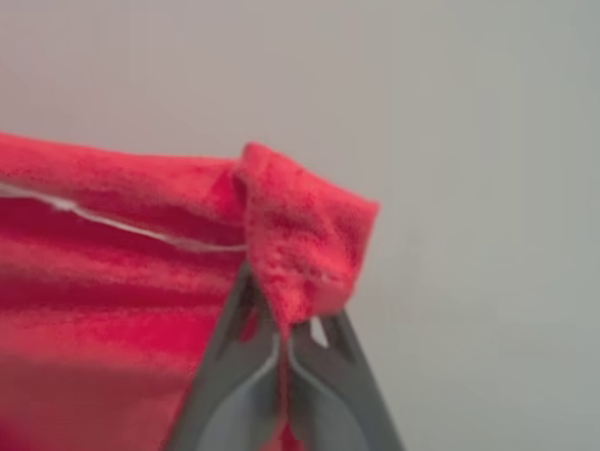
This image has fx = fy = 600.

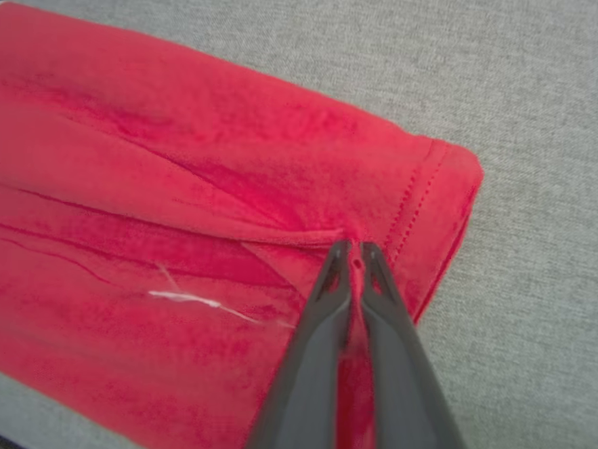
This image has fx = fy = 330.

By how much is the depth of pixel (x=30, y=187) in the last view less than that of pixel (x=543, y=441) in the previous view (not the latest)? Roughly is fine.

7 inches.

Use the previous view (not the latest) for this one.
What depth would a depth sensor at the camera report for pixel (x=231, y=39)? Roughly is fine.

About 9 inches.

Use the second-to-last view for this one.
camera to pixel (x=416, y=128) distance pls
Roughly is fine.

About 9 inches.

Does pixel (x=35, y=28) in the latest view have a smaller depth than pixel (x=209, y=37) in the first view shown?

Yes.

